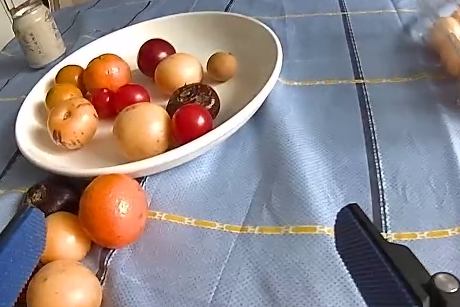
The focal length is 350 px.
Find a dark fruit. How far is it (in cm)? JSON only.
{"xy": [202, 95], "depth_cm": 27.6}
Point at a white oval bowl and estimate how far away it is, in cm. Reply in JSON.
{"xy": [199, 33], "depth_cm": 40.2}
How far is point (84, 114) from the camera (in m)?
0.284
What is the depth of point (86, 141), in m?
0.287
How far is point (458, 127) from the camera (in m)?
0.212
